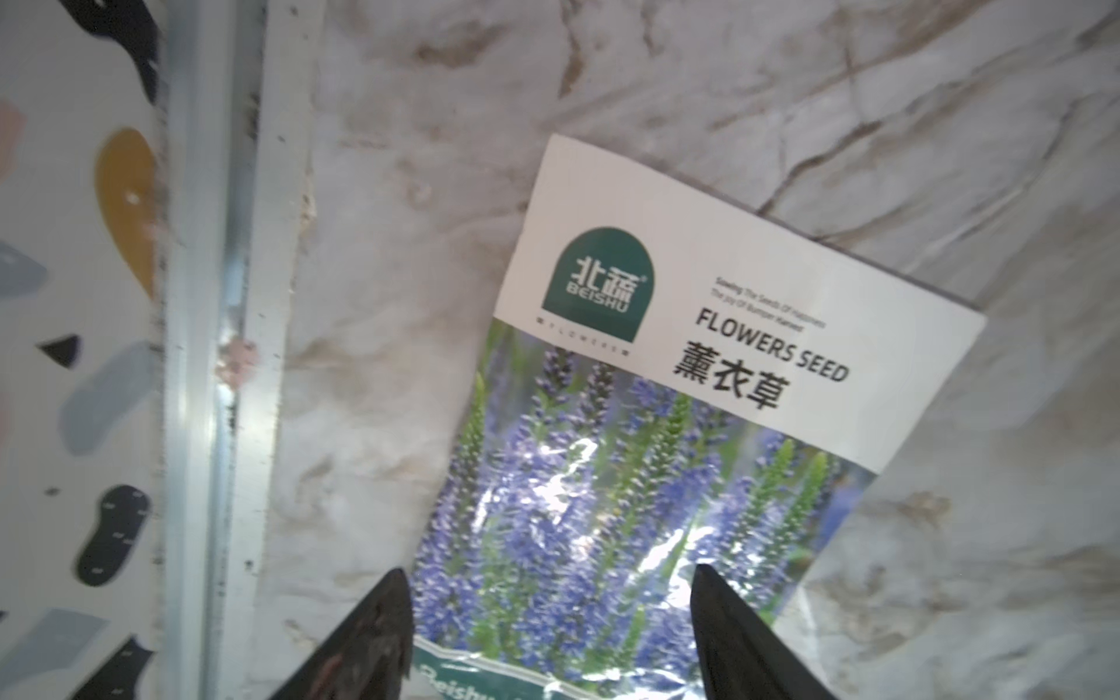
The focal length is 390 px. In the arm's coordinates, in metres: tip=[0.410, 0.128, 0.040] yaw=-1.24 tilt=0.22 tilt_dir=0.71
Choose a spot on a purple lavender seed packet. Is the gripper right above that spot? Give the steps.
Purple lavender seed packet: at (636, 454)
Spot straight below the gripper: (561, 519)
Offset right in the image ≈ 0.021 m
Offset up in the image ≈ 0.020 m
Image right, in the arm's axes = (cos(yaw), sin(yaw)) = (cos(-1.24), sin(-1.24)) = (0.325, -0.946)
Image up, in the arm's axes = (-sin(yaw), cos(yaw)) = (0.946, 0.325)
Move = offset right × image right + offset up × image up = 0.021 × (0.325, -0.946) + 0.020 × (0.946, 0.325) = (0.026, -0.013) m
Target = tip + move = (0.410, 0.128) + (0.026, -0.013) = (0.436, 0.115) m
Length of the move = √(0.026² + (-0.013)²) = 0.029 m
Lined up (within 0.02 m)? 0.029 ≥ 0.02, so no
